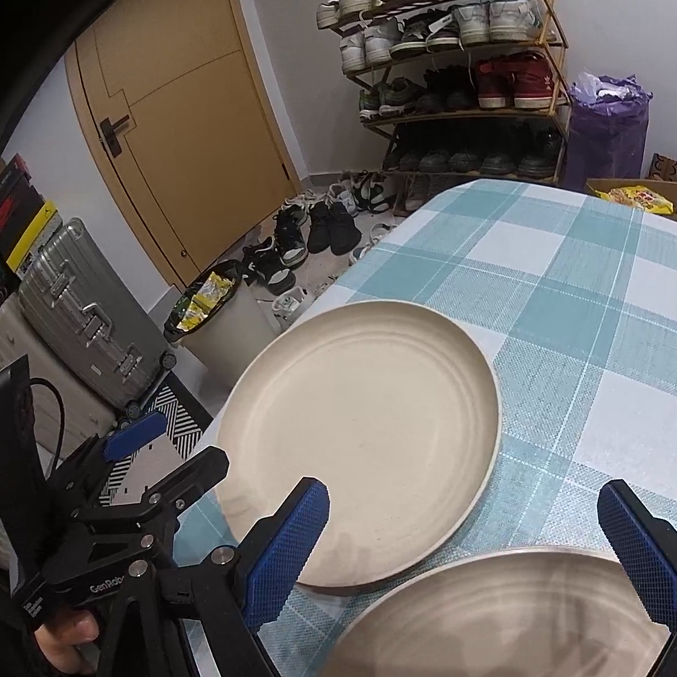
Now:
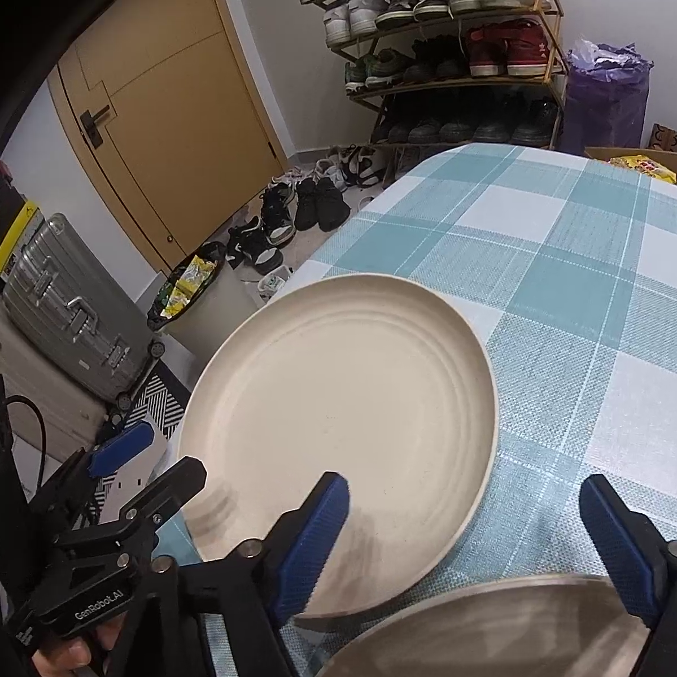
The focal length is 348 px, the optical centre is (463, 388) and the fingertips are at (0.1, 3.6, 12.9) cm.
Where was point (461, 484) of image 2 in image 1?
[468, 478]
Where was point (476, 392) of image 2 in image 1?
[484, 403]
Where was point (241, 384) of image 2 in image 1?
[272, 393]
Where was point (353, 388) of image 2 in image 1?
[376, 398]
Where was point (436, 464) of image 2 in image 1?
[447, 461]
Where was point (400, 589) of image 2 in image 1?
[411, 562]
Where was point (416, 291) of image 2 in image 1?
[432, 316]
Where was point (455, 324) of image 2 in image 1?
[466, 346]
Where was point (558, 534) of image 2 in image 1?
[551, 520]
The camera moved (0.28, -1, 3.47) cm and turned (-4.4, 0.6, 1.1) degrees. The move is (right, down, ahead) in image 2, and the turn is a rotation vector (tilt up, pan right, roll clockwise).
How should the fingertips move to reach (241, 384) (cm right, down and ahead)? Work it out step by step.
Match in image 1: (272, 393)
Lens distortion: too large to triangulate
Depth ≈ 19.9 cm
Right of the camera ≈ -14.9 cm
Down from the camera ≈ -0.3 cm
From the fingertips = (right, down, depth) − fingertips = (-14.9, -0.3, 19.9) − (0.1, 3.6, 12.9) = (-15.0, -3.9, 7.0) cm
Between the fingers? no
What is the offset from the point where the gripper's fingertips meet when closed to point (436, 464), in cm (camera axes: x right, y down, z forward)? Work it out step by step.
Match in image 1: (447, 461)
Lens distortion: small
Without the rotation = (447, 461) rotated by (4.4, -0.6, -1.1) degrees = (445, 434)
Parallax in y = 434 − 464 = -30 px
Pixels from centre = 434 − 388 = 46 px
Depth = (focal length × move down − pixels from centre × move ahead) ÷ parallax = (348 × (-1) − 46 × 3.47) ÷ (-30) = (-348 − 159.62) ÷ (-30) = -507.62 ÷ (-30) = 16.9 cm
Right of the camera = (x − centre x) × depth ÷ focal length = (436 − 463) × 16.9 ÷ 348 = -1.3 cm
Down from the camera = (y − centre y) × depth ÷ focal length = (464 − 388) × 16.9 ÷ 348 = 3.7 cm
From the fingertips = (right, down, depth) − fingertips = (-1.3, 3.7, 16.9) − (0.1, 3.6, 12.9) = (-1.4, 0.1, 4.0) cm
Between the fingers? no
